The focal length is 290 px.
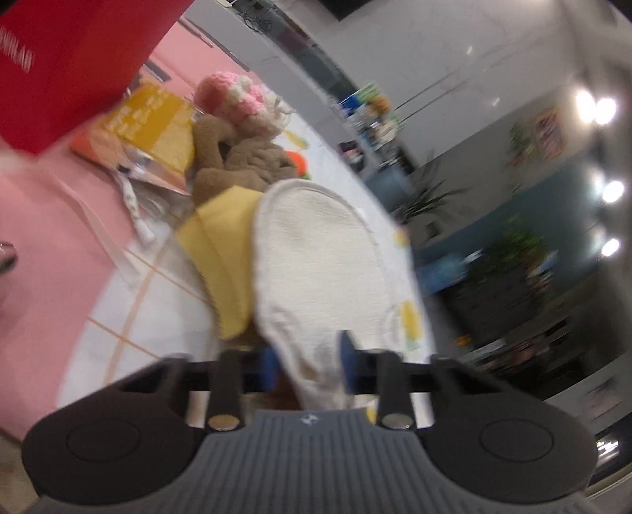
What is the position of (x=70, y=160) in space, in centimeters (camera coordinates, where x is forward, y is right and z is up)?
(13.7, -16.0, 6.9)

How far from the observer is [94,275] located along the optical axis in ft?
0.432

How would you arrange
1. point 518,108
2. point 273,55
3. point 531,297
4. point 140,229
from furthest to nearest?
point 531,297 → point 518,108 → point 273,55 → point 140,229

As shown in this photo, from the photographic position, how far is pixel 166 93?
0.699 ft

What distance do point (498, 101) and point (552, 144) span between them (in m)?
0.686

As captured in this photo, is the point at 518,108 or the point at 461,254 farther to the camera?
the point at 461,254

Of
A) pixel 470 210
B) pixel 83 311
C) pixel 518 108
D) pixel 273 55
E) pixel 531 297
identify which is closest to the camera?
pixel 83 311

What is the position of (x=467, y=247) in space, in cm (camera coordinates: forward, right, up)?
(241.8, 140.2, 16.2)

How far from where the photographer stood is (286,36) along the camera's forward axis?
1362mm

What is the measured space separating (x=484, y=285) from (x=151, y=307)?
2864mm

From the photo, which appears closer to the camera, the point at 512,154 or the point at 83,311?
the point at 83,311

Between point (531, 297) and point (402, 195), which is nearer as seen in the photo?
point (402, 195)

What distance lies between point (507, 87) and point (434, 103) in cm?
59.9

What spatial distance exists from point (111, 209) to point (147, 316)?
7.3 cm

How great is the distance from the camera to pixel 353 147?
1389mm

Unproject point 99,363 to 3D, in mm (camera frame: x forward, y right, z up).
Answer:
(112, -104, -48)

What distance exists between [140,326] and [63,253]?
0.062 m

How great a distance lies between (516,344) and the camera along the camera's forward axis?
114.77 inches

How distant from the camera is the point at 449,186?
206.1 centimetres

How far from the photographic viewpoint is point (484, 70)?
1.375 metres

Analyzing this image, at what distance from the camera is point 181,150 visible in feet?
0.642

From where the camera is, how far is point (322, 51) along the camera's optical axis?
142.8cm

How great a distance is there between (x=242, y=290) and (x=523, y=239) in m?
2.796
